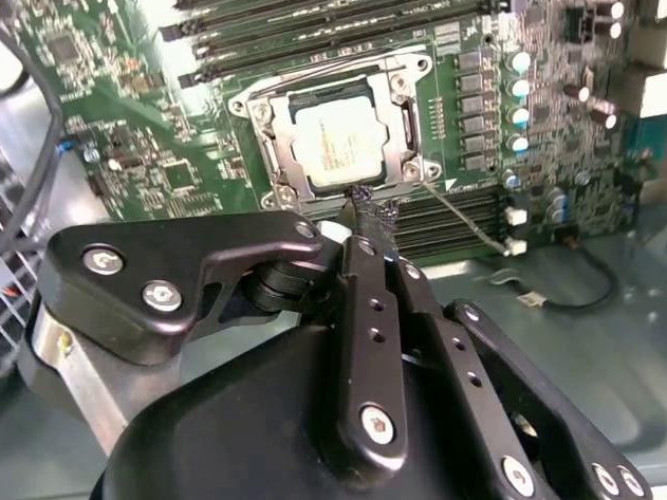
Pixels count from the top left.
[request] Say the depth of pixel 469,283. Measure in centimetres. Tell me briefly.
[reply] About 25cm from the camera.
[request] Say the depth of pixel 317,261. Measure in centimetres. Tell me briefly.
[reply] About 12cm from the camera.
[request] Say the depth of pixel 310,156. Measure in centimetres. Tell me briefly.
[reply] About 22cm from the camera.
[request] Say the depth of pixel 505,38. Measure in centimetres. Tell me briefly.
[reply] About 20cm from the camera.
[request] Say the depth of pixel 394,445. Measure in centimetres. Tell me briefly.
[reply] About 6cm from the camera.
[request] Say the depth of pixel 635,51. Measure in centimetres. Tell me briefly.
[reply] About 19cm from the camera.
